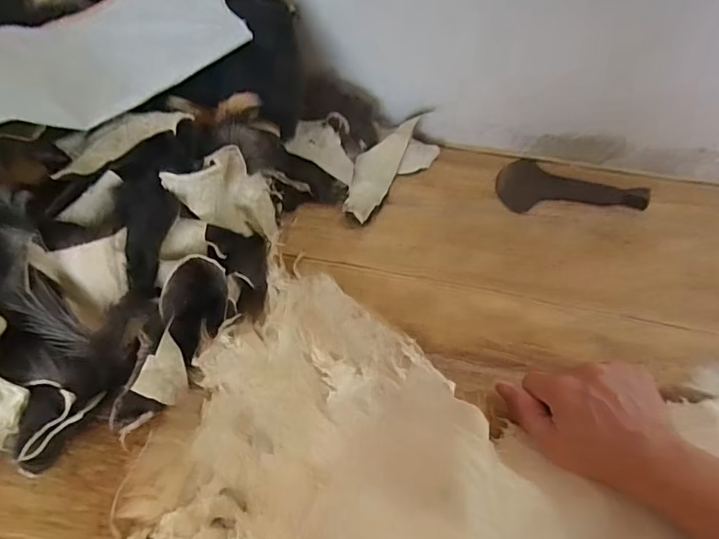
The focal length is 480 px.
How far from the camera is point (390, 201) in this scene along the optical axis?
56.7 cm

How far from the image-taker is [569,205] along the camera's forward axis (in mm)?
565

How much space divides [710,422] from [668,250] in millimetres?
230

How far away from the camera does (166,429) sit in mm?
319

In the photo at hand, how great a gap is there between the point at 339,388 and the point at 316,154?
0.313 m

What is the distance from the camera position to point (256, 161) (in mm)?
435

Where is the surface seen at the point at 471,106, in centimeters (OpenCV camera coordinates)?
(15.1, -21.9, 64.9)

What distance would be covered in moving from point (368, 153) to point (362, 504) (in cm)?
42.2

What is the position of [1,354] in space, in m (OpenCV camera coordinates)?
(-0.260, 0.062, 0.358)

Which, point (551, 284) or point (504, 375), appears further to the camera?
point (551, 284)

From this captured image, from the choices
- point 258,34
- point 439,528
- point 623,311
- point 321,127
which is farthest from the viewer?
point 321,127

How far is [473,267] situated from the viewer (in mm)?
497

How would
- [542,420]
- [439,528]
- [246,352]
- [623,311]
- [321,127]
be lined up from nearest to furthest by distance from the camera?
1. [439,528]
2. [542,420]
3. [246,352]
4. [623,311]
5. [321,127]

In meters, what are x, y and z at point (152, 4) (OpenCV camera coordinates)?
(-0.219, -0.280, 0.518)

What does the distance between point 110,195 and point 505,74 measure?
19.09 inches

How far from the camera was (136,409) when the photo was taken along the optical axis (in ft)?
1.141

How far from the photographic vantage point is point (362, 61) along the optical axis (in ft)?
2.135

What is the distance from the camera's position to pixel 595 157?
0.629 meters

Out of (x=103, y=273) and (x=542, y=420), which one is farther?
(x=103, y=273)

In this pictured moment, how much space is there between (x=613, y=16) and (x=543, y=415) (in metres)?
0.465

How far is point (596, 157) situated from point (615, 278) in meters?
0.225

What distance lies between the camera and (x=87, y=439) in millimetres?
344
